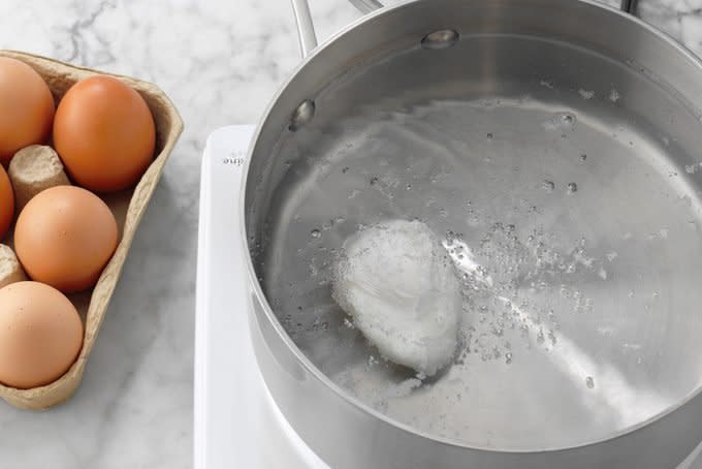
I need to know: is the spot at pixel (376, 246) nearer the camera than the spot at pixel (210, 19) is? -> yes
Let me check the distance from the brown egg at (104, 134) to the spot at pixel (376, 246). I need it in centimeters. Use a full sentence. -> From the brown egg at (104, 134) to the spot at pixel (376, 246) it is 14.1 centimetres.
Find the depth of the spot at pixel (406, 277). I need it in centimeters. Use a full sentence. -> The spot at pixel (406, 277) lies at roughly 63.1 centimetres from the camera.
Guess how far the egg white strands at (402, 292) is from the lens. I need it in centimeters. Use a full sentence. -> The range from the camera to the egg white strands at (402, 292) is 62.8 centimetres.
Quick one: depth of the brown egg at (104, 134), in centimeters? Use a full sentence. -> The brown egg at (104, 134) has a depth from the camera of 70.2 centimetres.
